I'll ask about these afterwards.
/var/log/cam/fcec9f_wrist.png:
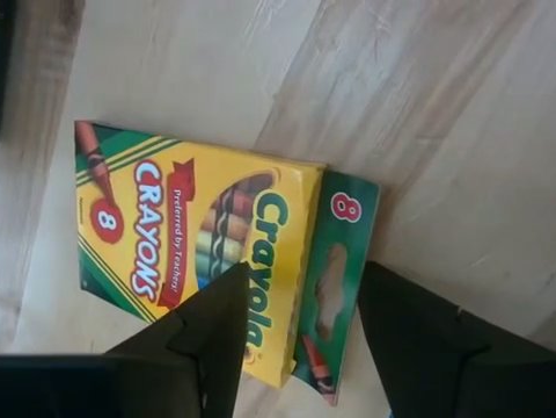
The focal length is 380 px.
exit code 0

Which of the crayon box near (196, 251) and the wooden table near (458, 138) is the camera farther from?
The crayon box
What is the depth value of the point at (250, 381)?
134mm
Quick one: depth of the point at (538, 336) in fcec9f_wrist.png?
89mm
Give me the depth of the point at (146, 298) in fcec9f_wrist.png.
136mm
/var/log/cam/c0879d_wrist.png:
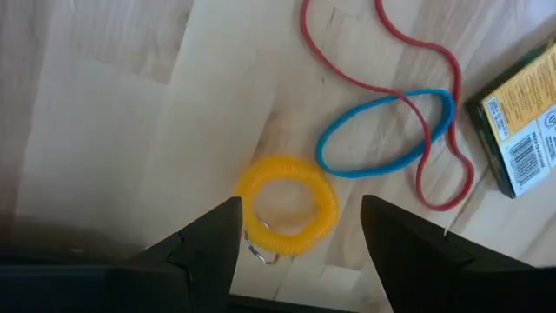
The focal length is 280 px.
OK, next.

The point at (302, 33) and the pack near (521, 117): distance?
120mm
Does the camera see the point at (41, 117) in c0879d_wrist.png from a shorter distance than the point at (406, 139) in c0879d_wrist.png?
Yes
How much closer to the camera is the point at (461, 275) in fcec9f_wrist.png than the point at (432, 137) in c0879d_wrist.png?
50mm
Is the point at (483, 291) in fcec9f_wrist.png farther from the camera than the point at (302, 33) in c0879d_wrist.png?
No
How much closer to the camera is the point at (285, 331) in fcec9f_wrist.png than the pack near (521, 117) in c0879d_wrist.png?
30mm
